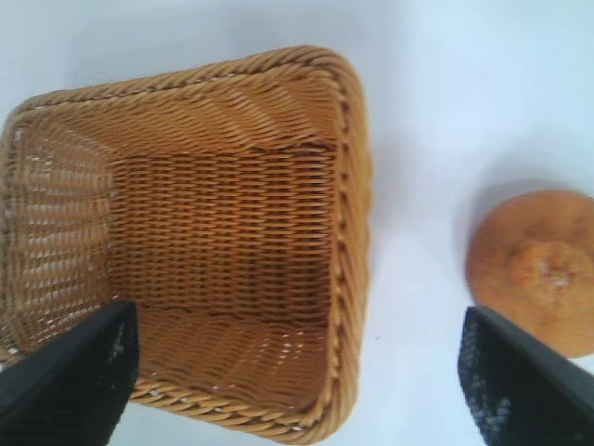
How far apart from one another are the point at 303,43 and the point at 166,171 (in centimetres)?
14.3

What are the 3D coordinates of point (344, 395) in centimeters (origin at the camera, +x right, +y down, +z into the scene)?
(2.0, 8.3, 21.7)

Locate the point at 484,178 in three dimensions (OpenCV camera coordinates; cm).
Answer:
(10.6, -1.9, 27.7)

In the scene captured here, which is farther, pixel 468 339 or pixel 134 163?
pixel 134 163

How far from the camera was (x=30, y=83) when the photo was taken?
45.8 cm

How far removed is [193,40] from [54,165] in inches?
5.68

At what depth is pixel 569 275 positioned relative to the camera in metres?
0.197

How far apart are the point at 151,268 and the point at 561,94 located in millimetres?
302

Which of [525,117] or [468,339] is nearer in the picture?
[468,339]

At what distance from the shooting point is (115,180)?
394 mm

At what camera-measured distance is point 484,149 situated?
0.278 metres

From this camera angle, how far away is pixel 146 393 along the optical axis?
270mm

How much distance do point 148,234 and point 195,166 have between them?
6.7 cm

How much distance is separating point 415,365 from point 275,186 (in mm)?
146

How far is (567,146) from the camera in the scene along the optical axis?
261 millimetres

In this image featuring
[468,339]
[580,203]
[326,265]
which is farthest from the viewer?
[326,265]

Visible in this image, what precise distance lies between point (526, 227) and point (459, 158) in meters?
0.069

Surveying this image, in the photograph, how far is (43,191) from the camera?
36.3cm

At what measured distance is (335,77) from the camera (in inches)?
8.83

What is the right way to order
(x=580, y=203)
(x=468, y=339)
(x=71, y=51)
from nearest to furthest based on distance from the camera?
(x=468, y=339), (x=580, y=203), (x=71, y=51)

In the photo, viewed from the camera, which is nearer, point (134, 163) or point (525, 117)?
point (525, 117)

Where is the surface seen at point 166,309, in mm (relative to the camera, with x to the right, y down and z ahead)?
(-102, 74, 365)

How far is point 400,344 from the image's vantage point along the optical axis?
292 mm
